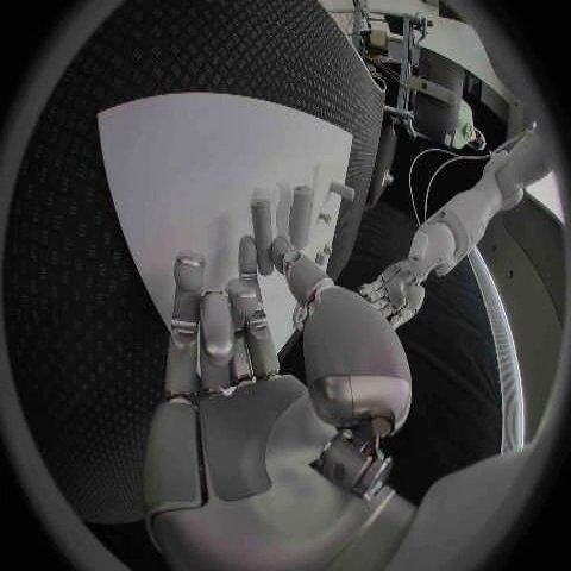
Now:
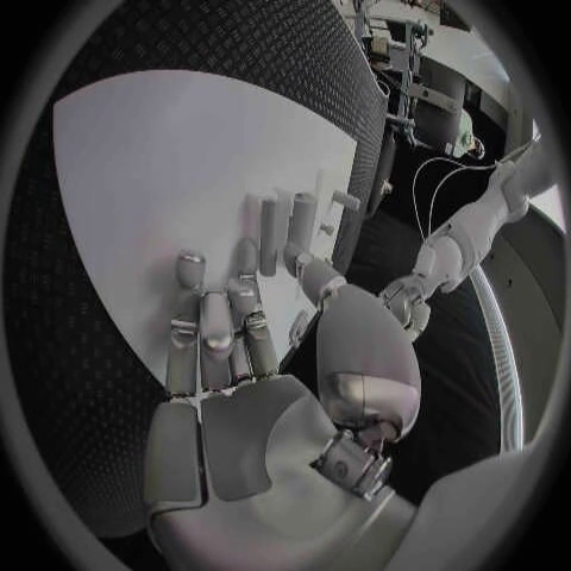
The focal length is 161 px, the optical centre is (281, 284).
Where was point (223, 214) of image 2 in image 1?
[236, 205]
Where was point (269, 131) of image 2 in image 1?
[272, 135]
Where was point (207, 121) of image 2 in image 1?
[224, 131]
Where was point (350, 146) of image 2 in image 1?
[346, 142]
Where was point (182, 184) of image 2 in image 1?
[205, 181]
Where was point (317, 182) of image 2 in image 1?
[314, 175]
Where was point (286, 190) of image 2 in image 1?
[287, 183]
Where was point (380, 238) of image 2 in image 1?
[381, 229]
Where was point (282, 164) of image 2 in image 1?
[284, 162]
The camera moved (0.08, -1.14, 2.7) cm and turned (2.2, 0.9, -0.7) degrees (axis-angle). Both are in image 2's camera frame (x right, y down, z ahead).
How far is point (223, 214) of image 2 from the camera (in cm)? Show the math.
In image 1: (236, 205)
Lens distortion: too large to triangulate
Estimated depth: about 10.8 cm
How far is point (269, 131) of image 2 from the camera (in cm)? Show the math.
In image 1: (272, 135)
Lens distortion: too large to triangulate
Estimated depth: about 10.6 cm
